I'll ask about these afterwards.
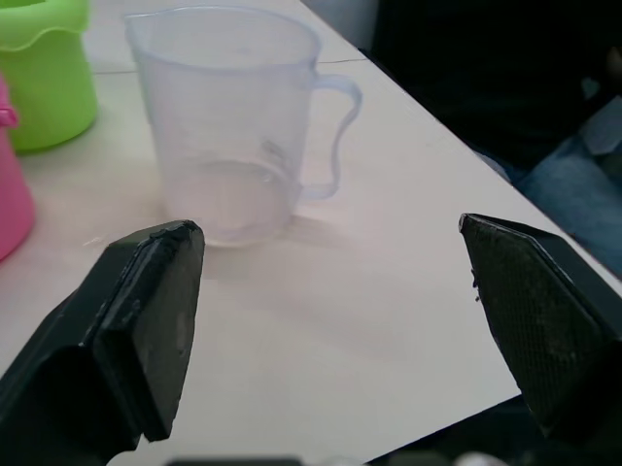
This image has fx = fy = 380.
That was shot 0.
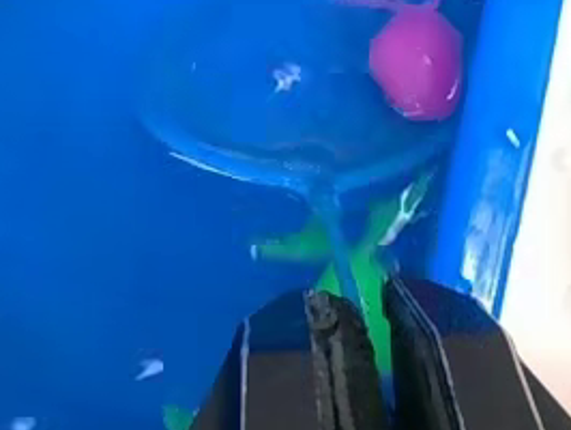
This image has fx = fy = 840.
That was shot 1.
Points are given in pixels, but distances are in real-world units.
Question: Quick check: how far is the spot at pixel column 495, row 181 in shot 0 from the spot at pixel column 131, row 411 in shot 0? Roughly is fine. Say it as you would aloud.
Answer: Three hundred thirty millimetres.

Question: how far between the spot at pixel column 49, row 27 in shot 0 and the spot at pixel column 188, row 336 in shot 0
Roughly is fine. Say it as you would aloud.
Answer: Two hundred thirty-seven millimetres.

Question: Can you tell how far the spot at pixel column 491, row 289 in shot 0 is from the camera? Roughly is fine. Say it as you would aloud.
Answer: Eighty-five millimetres.

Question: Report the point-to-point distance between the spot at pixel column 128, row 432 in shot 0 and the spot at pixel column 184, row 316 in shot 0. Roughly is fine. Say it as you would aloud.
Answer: Twenty-four millimetres.

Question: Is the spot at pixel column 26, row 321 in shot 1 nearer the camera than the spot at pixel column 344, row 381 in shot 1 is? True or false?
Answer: False.

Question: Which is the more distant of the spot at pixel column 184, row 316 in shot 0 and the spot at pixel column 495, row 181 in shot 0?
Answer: The spot at pixel column 495, row 181 in shot 0.

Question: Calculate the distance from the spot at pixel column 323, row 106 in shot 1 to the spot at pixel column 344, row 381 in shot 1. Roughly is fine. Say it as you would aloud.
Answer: One hundred fourteen millimetres.

